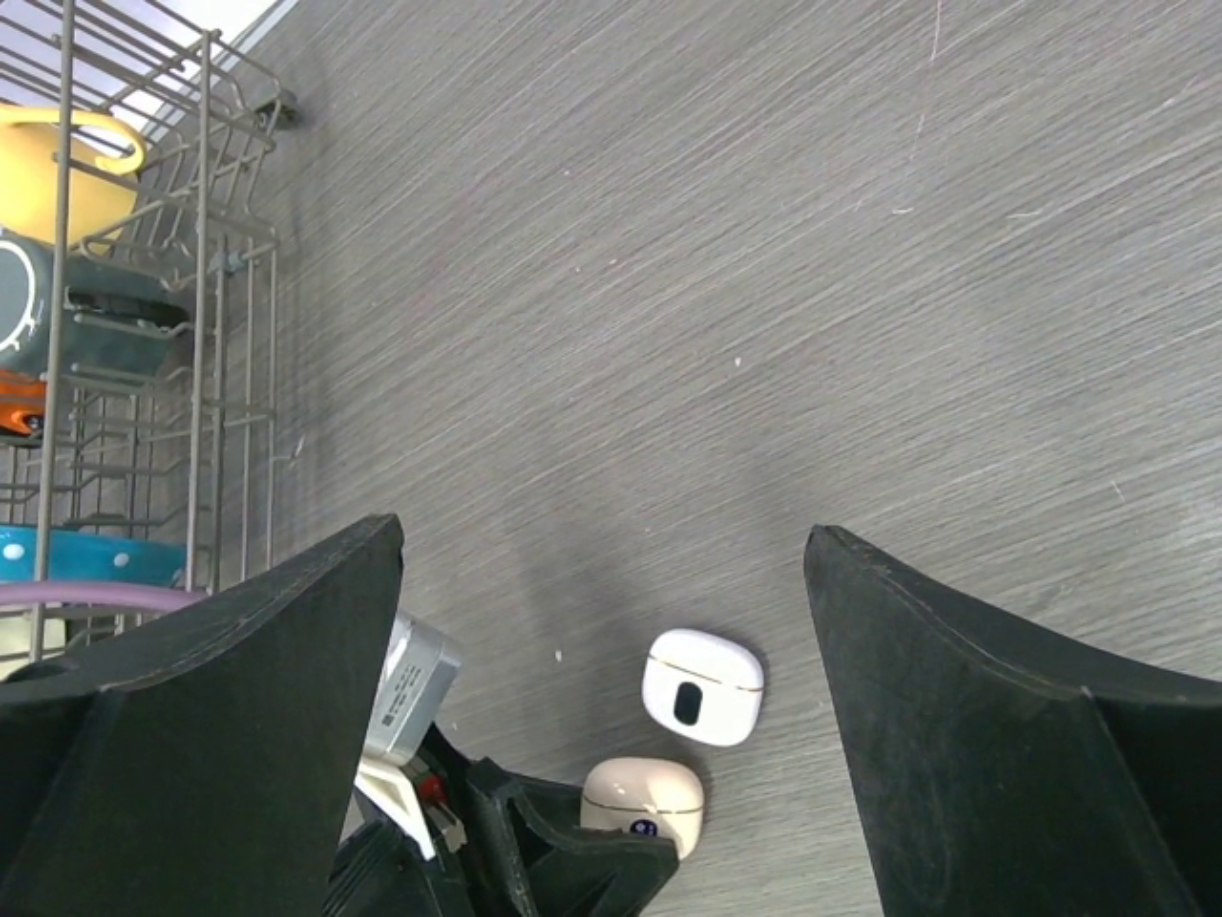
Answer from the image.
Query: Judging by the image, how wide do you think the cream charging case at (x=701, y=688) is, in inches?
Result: About 2.0 inches.
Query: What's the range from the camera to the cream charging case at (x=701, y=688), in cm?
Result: About 31.8 centimeters.
